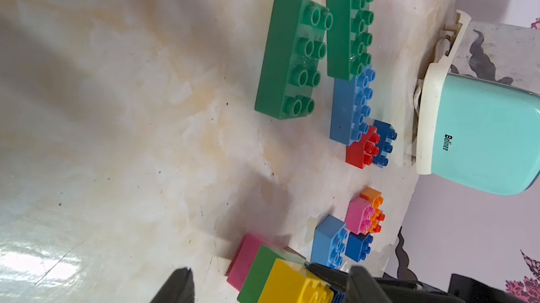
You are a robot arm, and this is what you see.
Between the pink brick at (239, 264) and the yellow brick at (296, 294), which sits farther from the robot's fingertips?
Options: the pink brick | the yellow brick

the pink brick

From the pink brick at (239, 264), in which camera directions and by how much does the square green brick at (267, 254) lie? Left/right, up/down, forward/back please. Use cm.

Right: 1.8 centimetres, up: 1.7 centimetres, back: 2.5 centimetres.

